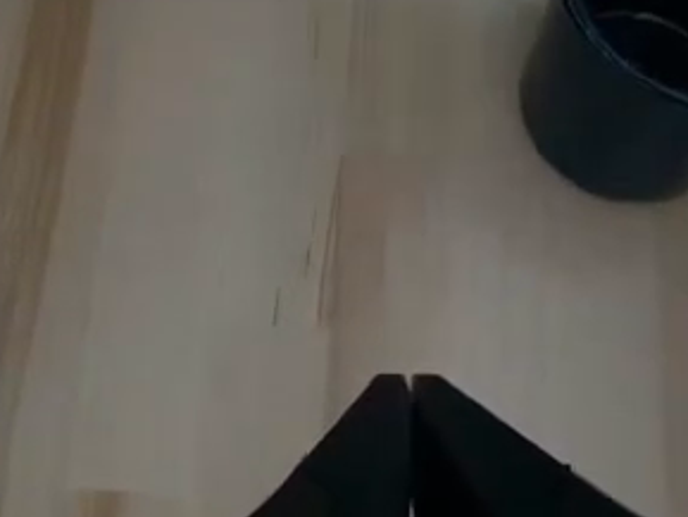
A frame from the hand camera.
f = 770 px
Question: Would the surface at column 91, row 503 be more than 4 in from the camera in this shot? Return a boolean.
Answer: True

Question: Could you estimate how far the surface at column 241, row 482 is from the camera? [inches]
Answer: Approx. 10.9 in.

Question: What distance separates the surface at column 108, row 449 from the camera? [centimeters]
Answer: Approx. 28.0 cm.

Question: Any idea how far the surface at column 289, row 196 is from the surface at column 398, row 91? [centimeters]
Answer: Approx. 6.4 cm.

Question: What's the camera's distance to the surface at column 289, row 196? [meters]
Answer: Approx. 0.308 m.

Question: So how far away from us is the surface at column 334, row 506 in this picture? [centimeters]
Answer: Approx. 6.6 cm.

